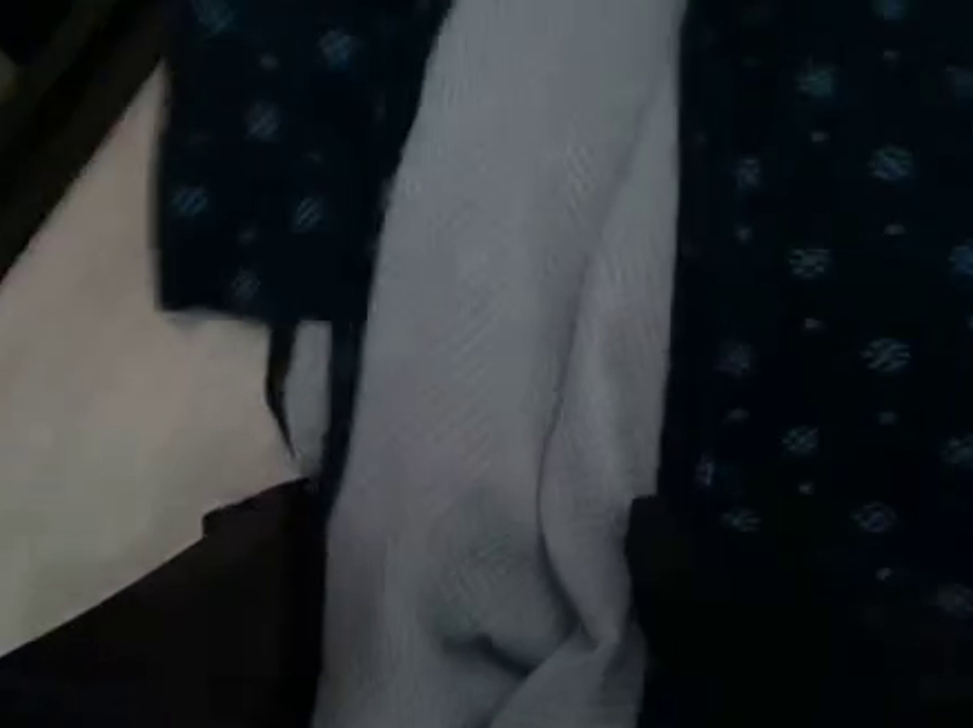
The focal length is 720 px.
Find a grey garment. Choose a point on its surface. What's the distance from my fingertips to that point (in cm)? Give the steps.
Where the fingertips would meet: at (457, 526), depth ≈ 10.9 cm
Grey garment: at (482, 677), depth ≈ 10.6 cm
Forward = object depth - fingertip depth = 10.6 - 10.9 = -0.3 cm
Right of the fingertips ≈ 0.3 cm
Down from the fingertips ≈ 2.2 cm
Straight-line distance = sqrt(forward^2 + right^2 + down^2) = sqrt((-0.3)^2 + 0.3^2 + 2.2^2) = 2.2 cm
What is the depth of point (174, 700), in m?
0.07
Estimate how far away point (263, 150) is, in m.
0.12
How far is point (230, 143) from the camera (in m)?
0.12
